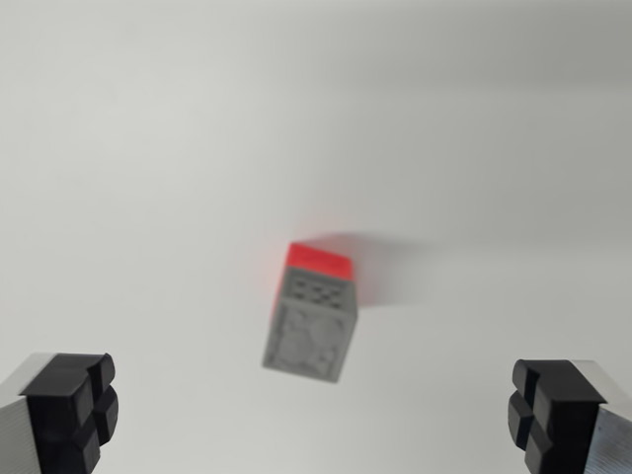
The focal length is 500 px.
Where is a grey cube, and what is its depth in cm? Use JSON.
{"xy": [309, 330], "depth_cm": 33.0}
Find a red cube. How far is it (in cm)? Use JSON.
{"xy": [321, 261], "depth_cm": 40.6}
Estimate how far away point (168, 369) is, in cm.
46.7
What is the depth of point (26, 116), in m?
0.39
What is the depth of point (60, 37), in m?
0.37
